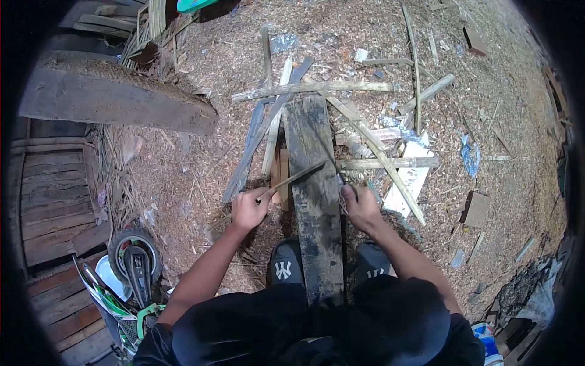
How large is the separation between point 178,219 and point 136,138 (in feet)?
1.720

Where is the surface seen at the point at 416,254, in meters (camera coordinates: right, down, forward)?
(0.258, 0.141, 0.320)

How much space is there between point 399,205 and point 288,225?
0.338 metres

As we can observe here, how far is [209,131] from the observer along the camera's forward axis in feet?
1.731

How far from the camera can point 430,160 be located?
39.5 cm

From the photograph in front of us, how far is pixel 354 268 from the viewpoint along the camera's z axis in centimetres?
51.2

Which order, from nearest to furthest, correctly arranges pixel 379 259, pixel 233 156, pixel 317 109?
pixel 317 109 < pixel 379 259 < pixel 233 156

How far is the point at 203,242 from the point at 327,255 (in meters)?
0.499

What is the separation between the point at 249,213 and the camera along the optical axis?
44.1 centimetres

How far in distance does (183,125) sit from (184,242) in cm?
55.9

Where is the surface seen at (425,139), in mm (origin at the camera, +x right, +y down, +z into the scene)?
(354, -133, 406)

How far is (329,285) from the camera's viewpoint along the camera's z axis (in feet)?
1.624

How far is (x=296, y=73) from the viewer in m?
0.433

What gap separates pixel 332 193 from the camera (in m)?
0.455

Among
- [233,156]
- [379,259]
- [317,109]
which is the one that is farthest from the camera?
[233,156]

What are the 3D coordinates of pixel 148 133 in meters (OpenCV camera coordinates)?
(-0.719, -0.271, 0.679)

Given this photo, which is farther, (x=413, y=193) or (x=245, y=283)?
(x=245, y=283)

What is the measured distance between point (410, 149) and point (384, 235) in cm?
24.0

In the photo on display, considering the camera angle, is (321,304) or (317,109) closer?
(317,109)

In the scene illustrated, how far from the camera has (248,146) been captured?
522 millimetres

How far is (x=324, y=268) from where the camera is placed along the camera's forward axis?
491 mm

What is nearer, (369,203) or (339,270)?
(369,203)

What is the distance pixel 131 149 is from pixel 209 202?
0.661 meters
